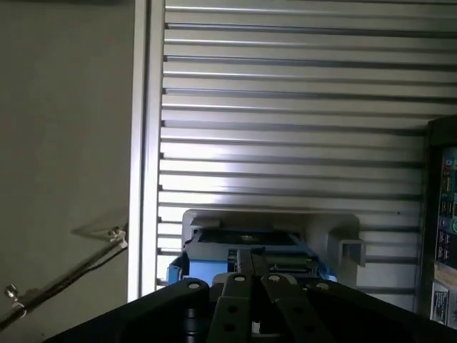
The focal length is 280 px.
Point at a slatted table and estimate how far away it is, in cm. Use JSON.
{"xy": [285, 171], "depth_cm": 34.7}
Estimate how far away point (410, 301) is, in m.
0.349
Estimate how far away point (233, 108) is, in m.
0.346
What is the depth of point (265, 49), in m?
0.343
